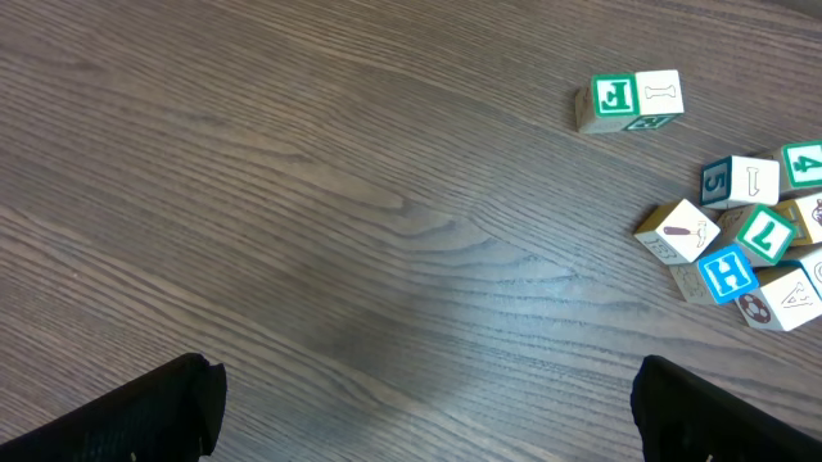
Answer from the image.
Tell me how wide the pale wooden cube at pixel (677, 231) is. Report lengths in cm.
3.7

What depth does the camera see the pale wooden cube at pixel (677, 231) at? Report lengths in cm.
26.5

